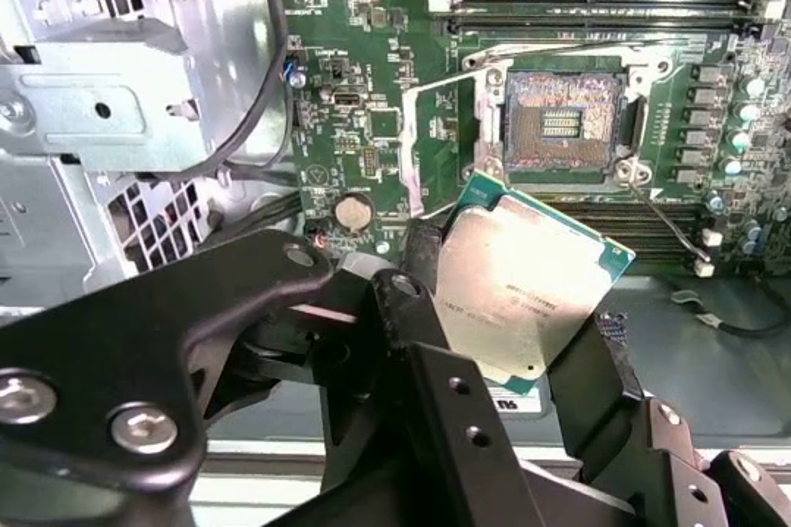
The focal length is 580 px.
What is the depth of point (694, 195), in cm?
32.2
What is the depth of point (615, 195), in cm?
32.3
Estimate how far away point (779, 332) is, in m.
0.308
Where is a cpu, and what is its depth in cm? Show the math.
Position in the image: (521, 292)
Edges: (439, 249), (580, 325)
Apparent span = √((580 − 439)² + (325 − 249)²) = 160 px
True span ≈ 4.2 cm
Depth = focal length × true span ÷ apparent span = 580 × 4.2 ÷ 160 = 15.2 cm
